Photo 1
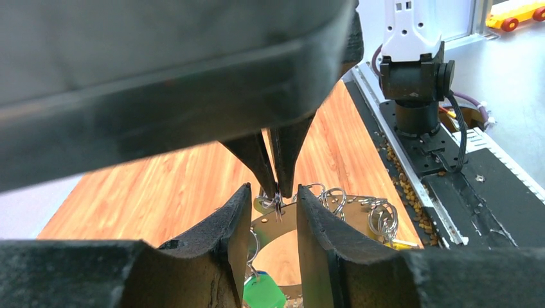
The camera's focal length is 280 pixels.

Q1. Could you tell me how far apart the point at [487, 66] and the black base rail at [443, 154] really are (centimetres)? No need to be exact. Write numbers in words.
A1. Twenty-seven centimetres.

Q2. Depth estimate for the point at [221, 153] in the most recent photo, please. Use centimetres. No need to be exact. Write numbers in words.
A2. Sixty centimetres.

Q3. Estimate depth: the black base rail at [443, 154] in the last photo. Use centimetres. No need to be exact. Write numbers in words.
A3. Forty centimetres.

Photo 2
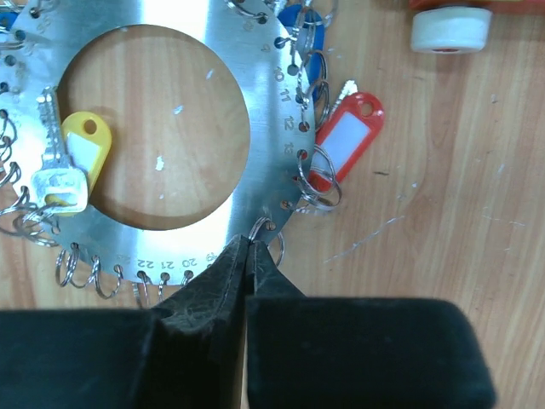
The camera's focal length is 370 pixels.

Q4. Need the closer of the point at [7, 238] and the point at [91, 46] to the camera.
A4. The point at [91, 46].

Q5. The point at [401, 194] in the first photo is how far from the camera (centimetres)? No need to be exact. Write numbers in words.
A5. Forty centimetres.

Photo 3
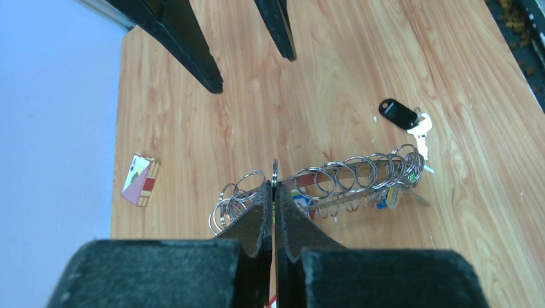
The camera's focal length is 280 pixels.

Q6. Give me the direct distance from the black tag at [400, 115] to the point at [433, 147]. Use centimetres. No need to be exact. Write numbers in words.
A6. Five centimetres.

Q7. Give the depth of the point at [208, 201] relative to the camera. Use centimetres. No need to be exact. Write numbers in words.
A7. Forty-four centimetres.

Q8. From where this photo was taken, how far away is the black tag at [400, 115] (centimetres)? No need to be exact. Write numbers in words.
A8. Thirty-one centimetres.

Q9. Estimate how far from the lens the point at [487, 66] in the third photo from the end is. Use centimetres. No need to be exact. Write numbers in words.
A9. Fifty-three centimetres.

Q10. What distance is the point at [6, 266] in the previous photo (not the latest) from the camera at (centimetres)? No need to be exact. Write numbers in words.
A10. Eighteen centimetres.

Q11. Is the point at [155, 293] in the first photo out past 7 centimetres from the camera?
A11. No.

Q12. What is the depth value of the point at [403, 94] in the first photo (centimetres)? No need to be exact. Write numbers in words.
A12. Thirty-nine centimetres.

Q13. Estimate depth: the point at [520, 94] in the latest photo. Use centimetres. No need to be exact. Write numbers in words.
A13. Twenty-five centimetres.

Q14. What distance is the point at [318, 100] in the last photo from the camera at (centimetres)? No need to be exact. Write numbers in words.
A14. Thirty-seven centimetres.

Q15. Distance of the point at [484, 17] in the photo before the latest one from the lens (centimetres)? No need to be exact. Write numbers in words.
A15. Thirteen centimetres.

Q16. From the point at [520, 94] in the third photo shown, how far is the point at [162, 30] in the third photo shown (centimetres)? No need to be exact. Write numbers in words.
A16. Thirty-one centimetres.

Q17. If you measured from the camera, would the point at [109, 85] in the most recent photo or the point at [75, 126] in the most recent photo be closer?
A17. The point at [75, 126] in the most recent photo.

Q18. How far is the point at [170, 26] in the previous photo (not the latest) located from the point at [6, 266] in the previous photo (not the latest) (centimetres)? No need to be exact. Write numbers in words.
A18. Fourteen centimetres.

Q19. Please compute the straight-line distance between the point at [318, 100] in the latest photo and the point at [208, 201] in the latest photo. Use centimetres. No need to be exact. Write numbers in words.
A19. Twenty-three centimetres.

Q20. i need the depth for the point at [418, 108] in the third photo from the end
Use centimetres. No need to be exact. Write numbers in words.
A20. Forty-one centimetres.

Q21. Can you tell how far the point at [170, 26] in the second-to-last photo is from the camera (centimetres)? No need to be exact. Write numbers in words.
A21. Fifteen centimetres.

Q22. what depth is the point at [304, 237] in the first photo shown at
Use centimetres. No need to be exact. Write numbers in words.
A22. Ten centimetres.

